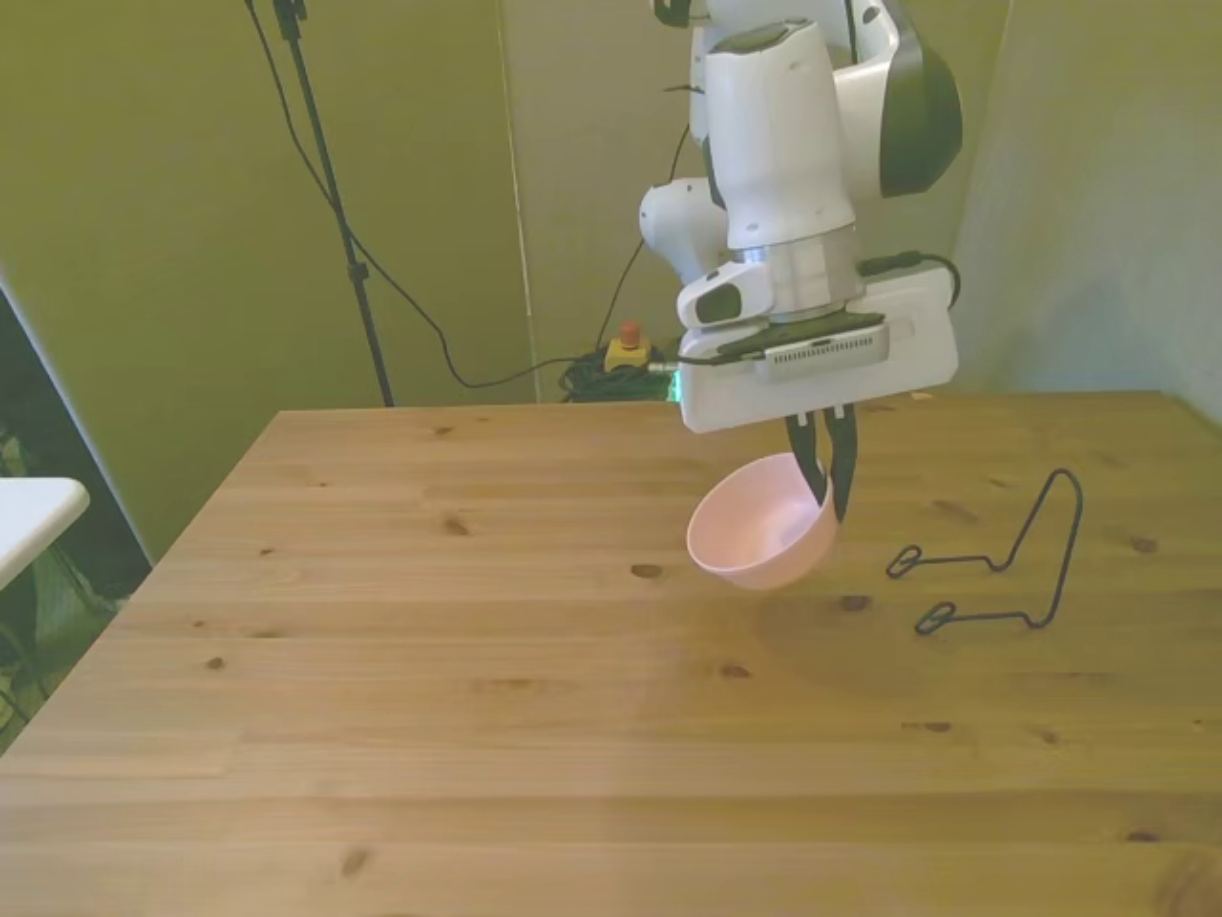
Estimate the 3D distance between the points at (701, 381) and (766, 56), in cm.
21.0
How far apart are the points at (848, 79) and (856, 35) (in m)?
0.094
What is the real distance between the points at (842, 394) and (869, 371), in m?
0.024
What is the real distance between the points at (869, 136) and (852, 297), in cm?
11.4
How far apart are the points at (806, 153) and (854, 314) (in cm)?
11.4
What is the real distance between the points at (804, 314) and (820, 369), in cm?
4.5
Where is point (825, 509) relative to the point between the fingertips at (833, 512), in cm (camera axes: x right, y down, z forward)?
-1.0, -0.4, -1.3
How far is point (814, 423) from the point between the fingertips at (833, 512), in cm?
8.1
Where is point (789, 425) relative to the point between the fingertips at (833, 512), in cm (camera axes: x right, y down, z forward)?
-4.2, -6.8, -3.3
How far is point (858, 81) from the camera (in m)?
0.532
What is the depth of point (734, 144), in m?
0.479
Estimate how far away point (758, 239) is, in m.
0.495
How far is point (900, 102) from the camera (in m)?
0.517
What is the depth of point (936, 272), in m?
0.524
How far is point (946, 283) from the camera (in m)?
0.526
